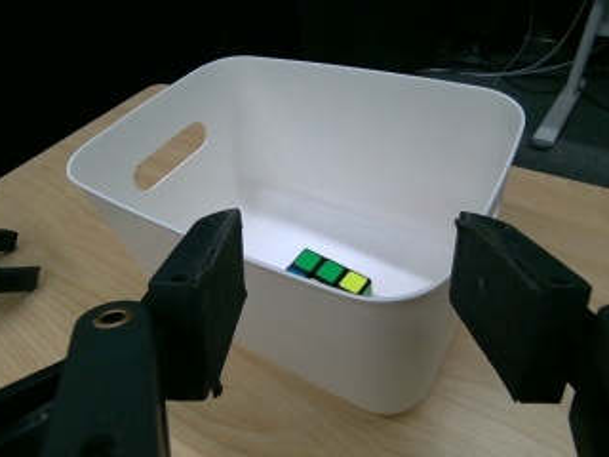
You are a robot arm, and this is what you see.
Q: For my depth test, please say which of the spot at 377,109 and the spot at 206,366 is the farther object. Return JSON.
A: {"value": "spot at 377,109"}
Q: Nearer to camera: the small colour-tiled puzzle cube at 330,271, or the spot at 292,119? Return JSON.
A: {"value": "small colour-tiled puzzle cube at 330,271"}
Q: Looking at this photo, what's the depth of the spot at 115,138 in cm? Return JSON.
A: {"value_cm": 30.4}
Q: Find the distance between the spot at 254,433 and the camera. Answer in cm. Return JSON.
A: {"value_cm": 27.9}
